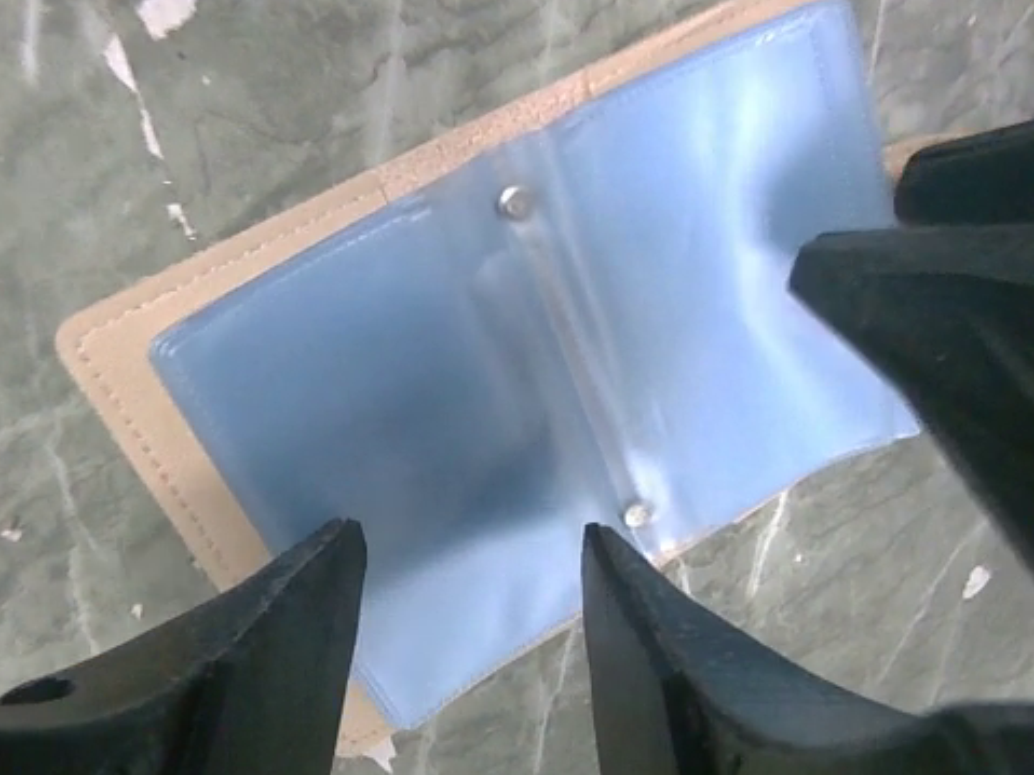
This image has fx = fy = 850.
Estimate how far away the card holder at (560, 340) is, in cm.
17.7
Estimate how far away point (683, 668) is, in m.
0.084
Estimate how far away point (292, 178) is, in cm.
14.3
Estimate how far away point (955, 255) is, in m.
0.121
